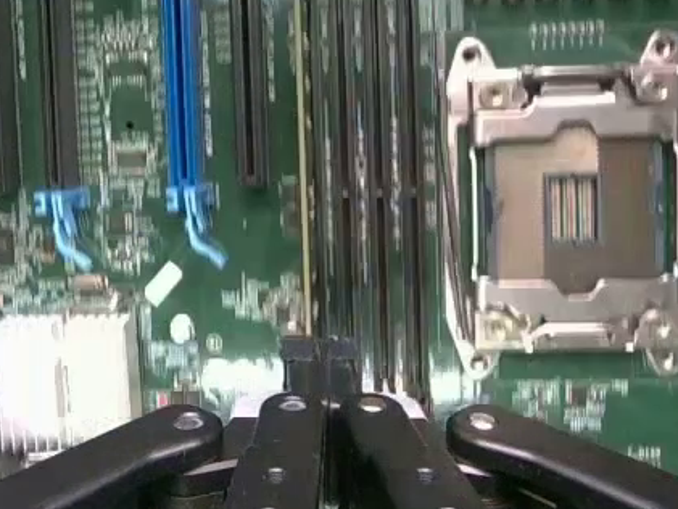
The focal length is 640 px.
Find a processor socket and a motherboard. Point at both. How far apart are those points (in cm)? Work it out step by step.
Processor socket: pixel (574, 160), depth ≈ 18.8 cm
Motherboard: pixel (327, 45), depth ≈ 19.5 cm
Offset in the image plane ≈ 8.1 cm
Depth offset = 19.5 − 18.8 = 0.7 cm
Total distance = √(offset in the image plane² + depth offset²) = √(8.1² + 0.7²) = 8.1 cm
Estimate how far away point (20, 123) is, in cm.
20.6
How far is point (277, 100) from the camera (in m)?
0.199
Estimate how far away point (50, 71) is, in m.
0.201
